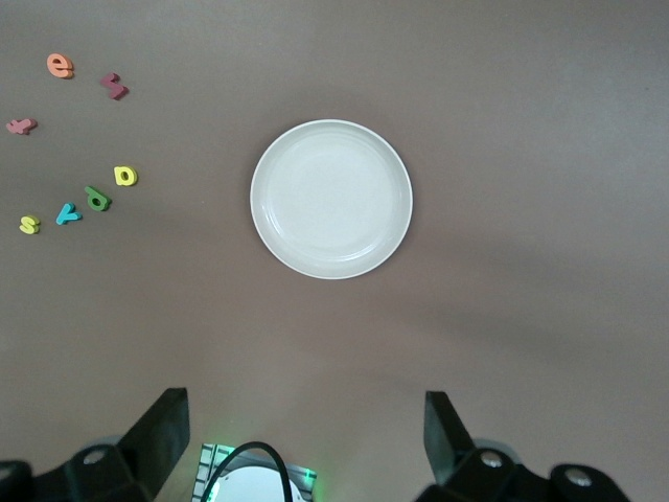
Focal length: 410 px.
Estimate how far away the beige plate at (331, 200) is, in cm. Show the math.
Actual size ≈ 19.9 cm
Edge pixels: (250, 199), (413, 199)
Apparent size = 413 − 250 = 163 px
Depth = focal length × actual size ÷ apparent size = 410 × 19.9 ÷ 163 = 50.1 cm
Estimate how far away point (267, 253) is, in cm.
54.7
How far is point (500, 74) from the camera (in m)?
0.456
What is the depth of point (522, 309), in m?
0.547
